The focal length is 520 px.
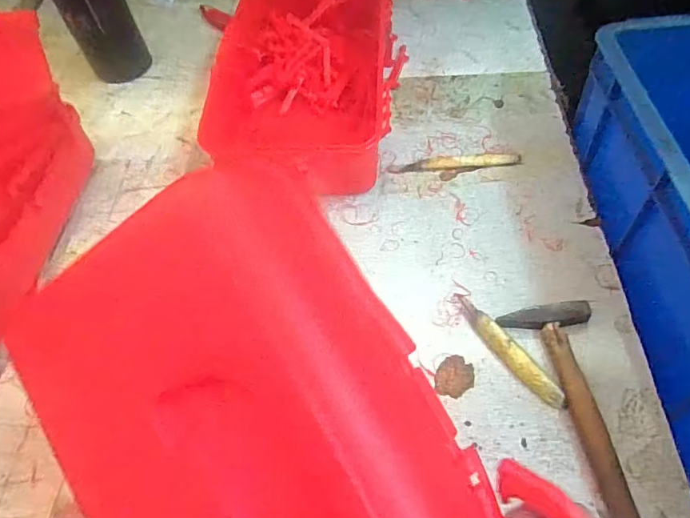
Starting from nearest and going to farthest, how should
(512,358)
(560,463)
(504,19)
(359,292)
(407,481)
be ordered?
(407,481)
(359,292)
(560,463)
(512,358)
(504,19)

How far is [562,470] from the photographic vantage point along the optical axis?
41.9 cm

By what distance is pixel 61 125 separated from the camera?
0.547 metres

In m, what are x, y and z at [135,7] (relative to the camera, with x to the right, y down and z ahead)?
(-0.320, -0.391, 0.825)

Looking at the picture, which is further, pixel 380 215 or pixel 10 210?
pixel 380 215

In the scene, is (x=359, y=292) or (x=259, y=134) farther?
(x=259, y=134)

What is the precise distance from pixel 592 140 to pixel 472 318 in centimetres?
27.7

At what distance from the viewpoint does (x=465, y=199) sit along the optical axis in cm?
59.0

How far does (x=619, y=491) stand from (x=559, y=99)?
497 mm

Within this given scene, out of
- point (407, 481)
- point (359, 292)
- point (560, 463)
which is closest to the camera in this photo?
point (407, 481)

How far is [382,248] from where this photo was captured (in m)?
0.566

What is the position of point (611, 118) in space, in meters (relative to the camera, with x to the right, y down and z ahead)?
(0.296, -0.155, 0.539)

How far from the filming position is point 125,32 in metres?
0.720

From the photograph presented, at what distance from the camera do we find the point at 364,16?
0.733 m

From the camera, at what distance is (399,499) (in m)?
0.243

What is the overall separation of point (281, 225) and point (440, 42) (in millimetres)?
606

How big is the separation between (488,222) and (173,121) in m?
0.436

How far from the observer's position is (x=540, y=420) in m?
0.446

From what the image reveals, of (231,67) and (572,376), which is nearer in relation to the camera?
(572,376)

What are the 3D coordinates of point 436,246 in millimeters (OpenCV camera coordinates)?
(104, -15, 560)

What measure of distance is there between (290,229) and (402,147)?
0.407m

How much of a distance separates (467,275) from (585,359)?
0.458 feet

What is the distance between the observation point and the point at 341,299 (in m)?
0.274
